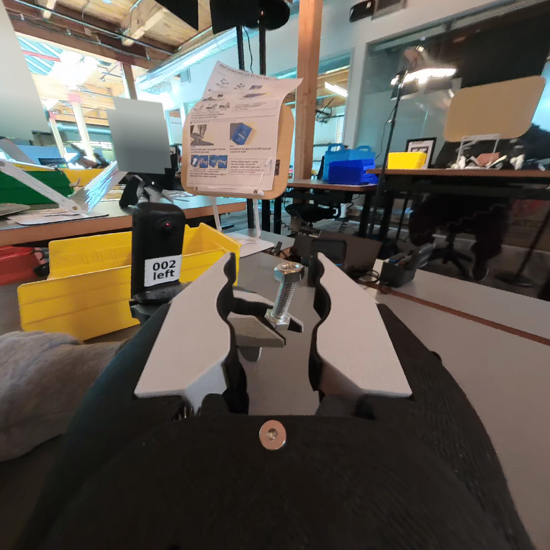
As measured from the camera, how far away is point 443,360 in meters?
0.30

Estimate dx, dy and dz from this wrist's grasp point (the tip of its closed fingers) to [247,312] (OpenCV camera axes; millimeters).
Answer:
(-22, 43, 33)

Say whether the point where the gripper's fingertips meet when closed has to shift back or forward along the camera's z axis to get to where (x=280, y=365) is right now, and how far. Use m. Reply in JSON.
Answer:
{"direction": "forward", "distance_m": 0.139}

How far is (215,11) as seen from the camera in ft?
2.26

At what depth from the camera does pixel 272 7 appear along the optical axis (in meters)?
1.63

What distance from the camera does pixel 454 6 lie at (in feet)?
8.26

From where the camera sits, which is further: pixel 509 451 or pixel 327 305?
pixel 509 451

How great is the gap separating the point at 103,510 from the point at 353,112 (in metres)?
4.38

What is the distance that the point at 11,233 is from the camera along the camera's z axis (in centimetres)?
46.4

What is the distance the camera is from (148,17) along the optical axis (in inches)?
156.19

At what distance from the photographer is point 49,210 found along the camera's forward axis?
1.941ft

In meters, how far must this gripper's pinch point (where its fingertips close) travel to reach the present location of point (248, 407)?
0.18

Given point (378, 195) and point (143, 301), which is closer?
point (143, 301)

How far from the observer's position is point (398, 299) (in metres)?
0.44

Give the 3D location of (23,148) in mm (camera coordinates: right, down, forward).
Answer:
(-4284, -2153, 3928)

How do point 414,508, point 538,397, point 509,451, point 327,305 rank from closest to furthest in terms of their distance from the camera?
point 414,508 < point 327,305 < point 509,451 < point 538,397

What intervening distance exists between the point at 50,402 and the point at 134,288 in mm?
114

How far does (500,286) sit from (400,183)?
1.30m

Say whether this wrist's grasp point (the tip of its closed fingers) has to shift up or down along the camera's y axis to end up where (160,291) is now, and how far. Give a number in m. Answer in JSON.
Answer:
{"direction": "down", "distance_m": 0.029}

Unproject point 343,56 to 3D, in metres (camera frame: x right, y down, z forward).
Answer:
(1.001, -3.210, 3.395)

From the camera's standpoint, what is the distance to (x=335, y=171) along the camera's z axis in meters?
1.82

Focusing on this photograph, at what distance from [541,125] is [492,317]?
11.816 ft

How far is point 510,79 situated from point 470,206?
566 millimetres

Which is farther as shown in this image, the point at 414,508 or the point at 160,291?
the point at 160,291

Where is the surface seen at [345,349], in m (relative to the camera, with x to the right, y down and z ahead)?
(0.022, 0.024, 0.074)

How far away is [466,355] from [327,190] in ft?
5.89

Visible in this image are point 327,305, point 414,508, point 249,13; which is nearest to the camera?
point 414,508
